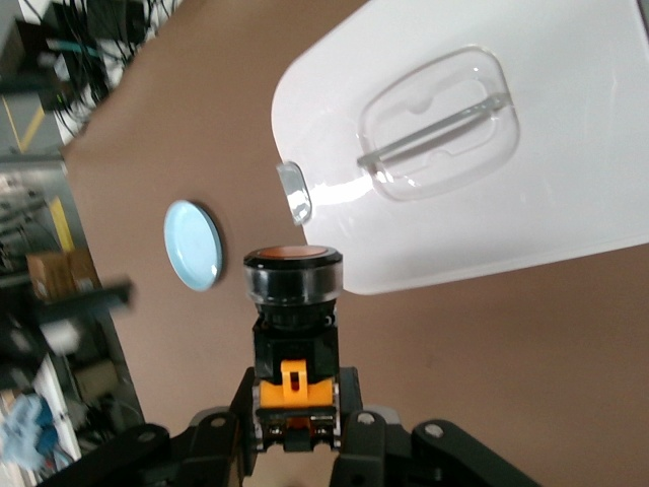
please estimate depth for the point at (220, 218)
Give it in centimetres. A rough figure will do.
About 75cm
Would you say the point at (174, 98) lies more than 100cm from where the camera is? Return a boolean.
False
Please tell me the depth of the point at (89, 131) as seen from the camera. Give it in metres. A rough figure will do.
About 1.04m
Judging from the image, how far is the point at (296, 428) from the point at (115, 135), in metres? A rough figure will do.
About 1.02m
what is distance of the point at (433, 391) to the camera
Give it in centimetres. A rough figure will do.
About 53cm
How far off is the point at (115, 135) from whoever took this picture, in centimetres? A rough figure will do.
About 95cm
